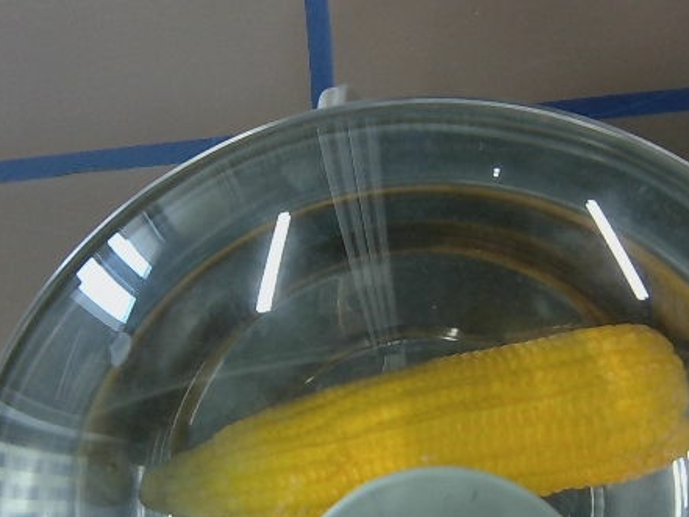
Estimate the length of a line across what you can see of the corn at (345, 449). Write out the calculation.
True span ≈ 17.7 cm
Endpoints: (142, 485), (687, 390)
Span in pixels = √((687 - 142)² + (485 - 390)²) = 553 px
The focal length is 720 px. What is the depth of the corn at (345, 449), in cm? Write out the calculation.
Depth = focal length × true span / span in pixels = 720 × 17.7 / 553 = 23.0 cm
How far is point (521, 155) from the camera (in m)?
0.194
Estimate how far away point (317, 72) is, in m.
0.314
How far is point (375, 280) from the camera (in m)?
0.257
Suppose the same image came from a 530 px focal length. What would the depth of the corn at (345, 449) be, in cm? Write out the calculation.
Depth = focal length × true span / span in pixels = 530 × 17.7 / 553 = 17.0 cm
